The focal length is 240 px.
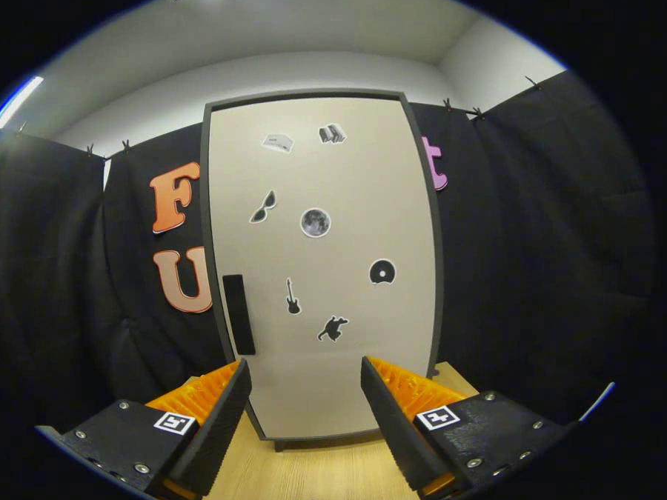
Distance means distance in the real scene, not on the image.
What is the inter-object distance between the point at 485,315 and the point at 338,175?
1.007 m

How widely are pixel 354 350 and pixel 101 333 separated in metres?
1.076

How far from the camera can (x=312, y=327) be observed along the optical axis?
1.118 ft

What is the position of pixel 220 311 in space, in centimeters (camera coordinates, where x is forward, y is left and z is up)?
(31.7, 16.3, -10.3)

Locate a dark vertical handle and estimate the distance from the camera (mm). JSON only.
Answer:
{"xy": [239, 314], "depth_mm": 317}

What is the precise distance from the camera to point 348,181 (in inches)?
13.53

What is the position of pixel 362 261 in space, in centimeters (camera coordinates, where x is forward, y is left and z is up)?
(34.9, -4.3, -1.9)

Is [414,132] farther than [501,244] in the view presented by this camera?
No

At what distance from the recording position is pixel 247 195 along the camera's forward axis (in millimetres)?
322

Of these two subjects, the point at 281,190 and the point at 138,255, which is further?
the point at 138,255

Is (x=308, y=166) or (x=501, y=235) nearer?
(x=308, y=166)

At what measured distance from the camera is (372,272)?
0.352 meters

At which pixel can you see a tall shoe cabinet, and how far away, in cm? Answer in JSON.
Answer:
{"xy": [332, 207], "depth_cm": 34.1}

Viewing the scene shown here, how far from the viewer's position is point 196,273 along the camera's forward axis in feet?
2.598

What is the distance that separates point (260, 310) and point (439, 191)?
2.781ft

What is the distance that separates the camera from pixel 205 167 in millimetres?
313

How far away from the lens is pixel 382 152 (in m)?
0.351

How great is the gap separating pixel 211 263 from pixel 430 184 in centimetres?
36.6

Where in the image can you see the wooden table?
[310, 474]

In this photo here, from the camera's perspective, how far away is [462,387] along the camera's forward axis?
0.580m
